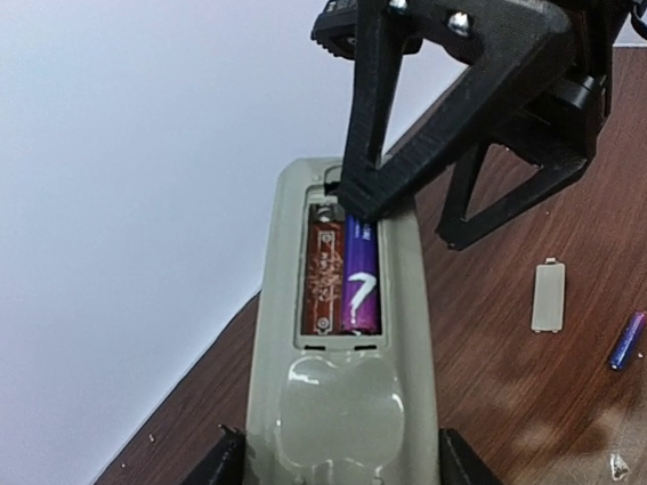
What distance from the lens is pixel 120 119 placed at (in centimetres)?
40.5

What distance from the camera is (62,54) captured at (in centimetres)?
34.6

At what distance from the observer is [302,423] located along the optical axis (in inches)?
3.19

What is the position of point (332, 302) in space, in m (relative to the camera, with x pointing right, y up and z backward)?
(0.002, -0.016, -0.102)

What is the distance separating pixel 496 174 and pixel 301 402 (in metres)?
0.376

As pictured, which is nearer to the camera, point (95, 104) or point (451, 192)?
point (451, 192)

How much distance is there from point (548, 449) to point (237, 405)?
30.8cm

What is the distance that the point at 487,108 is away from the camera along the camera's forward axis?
0.082 metres

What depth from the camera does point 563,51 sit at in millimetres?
70

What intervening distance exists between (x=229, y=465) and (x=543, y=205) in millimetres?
343

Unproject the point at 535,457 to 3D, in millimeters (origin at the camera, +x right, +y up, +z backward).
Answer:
(132, -134, -188)

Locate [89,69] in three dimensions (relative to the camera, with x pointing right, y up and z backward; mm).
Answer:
(-280, 207, -369)

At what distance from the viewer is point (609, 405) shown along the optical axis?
17.8 cm

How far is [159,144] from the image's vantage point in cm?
43.6

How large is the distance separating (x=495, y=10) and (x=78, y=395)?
60.1cm

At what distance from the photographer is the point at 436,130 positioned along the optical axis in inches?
3.62

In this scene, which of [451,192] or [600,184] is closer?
[451,192]

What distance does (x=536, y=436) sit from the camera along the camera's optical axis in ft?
0.647

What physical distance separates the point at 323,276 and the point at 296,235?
1.5 centimetres

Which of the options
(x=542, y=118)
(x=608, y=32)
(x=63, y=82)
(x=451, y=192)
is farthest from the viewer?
(x=63, y=82)

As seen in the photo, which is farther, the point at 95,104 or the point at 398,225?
the point at 95,104

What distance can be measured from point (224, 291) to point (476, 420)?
38.4 centimetres

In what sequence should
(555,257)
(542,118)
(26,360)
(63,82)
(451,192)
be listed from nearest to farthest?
1. (542,118)
2. (451,192)
3. (555,257)
4. (63,82)
5. (26,360)
